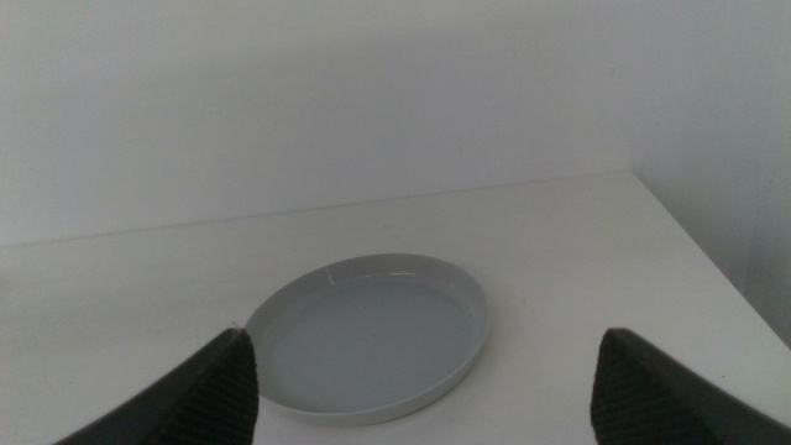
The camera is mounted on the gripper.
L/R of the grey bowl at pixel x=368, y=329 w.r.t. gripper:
left
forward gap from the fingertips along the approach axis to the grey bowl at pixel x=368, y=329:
27.3 cm
